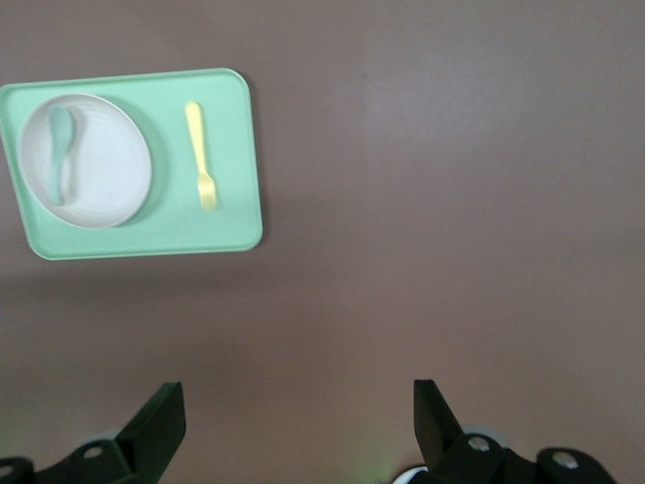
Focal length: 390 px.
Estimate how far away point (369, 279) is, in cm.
61.6
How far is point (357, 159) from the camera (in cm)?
57.4
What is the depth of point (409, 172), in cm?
57.5
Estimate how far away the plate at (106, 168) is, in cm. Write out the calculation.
Actual size ≈ 19.3 cm
Edge pixels: (41, 204), (128, 117)
Size in the image = √((128 - 41)² + (204 - 117)²) = 123 px
Distance = focal length · actual size / size in the image = 390 · 19.3 / 123 = 61.2 cm
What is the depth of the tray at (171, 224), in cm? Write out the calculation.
Actual size ≈ 38.1 cm
Edge pixels: (12, 176), (253, 157)
Size in the image = √((253 - 12)² + (176 - 157)²) = 242 px
Distance = focal length · actual size / size in the image = 390 · 38.1 / 242 = 61.4 cm
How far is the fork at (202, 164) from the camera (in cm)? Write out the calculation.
Actual size ≈ 16.1 cm
Edge pixels: (192, 101), (210, 210)
Size in the image = √((210 - 192)² + (210 - 101)²) = 110 px
Distance = focal length · actual size / size in the image = 390 · 16.1 / 110 = 57.1 cm
